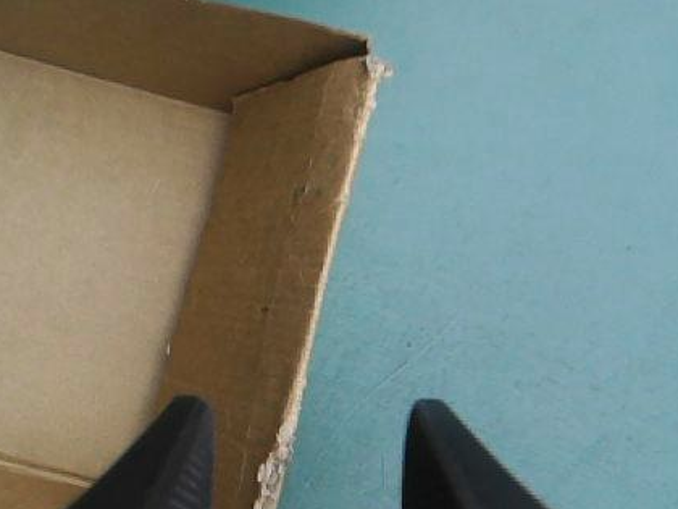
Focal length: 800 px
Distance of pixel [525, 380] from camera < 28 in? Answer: yes
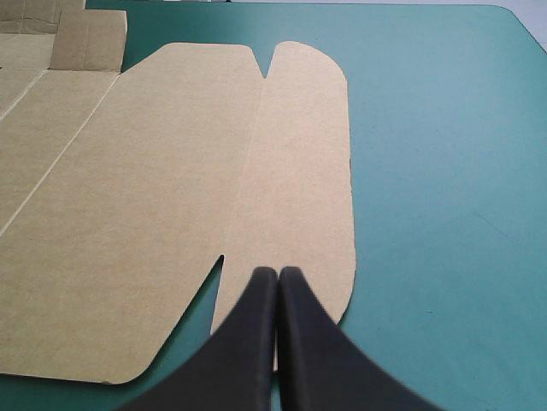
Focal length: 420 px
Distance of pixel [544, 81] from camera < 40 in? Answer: yes
